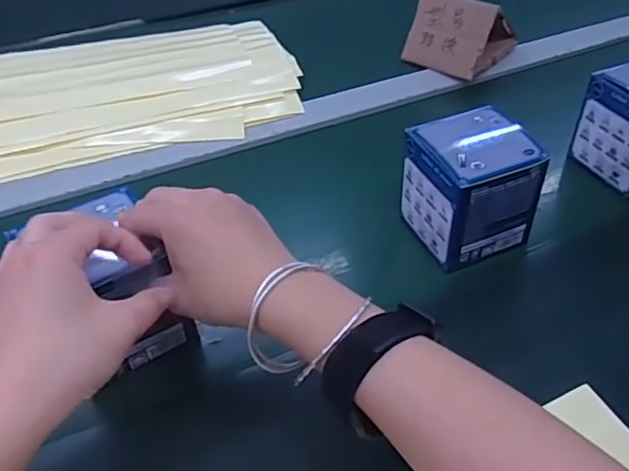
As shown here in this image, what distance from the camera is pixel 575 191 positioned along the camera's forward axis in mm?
588

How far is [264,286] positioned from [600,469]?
0.582 feet

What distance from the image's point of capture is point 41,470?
0.38 meters

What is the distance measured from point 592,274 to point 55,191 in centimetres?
54.0

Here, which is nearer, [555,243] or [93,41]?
[555,243]

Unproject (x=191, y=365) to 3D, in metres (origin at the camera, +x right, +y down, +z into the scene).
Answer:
(-0.088, 0.093, 0.442)

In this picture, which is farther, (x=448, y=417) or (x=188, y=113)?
(x=188, y=113)

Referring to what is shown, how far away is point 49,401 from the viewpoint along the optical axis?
0.25 m

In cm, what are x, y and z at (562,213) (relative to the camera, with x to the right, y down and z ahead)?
(25.6, -2.3, 60.6)

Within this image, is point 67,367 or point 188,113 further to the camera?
point 188,113

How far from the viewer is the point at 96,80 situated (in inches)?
27.16

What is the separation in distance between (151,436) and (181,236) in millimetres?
168

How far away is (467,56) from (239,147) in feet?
0.91

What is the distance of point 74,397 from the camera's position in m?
0.26

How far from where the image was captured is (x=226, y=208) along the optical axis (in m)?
0.34

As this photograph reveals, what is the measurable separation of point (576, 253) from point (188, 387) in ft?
1.38

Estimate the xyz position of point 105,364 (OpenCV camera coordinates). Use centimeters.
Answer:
(-9.1, 5.6, 26.9)

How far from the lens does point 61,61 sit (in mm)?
724

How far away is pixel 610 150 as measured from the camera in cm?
53.1

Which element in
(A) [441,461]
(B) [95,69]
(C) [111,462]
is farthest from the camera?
(B) [95,69]

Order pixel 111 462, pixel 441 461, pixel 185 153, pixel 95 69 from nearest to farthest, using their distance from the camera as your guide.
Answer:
pixel 441 461 < pixel 111 462 < pixel 185 153 < pixel 95 69

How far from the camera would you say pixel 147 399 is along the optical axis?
16.80 inches

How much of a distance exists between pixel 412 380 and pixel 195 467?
0.707 ft
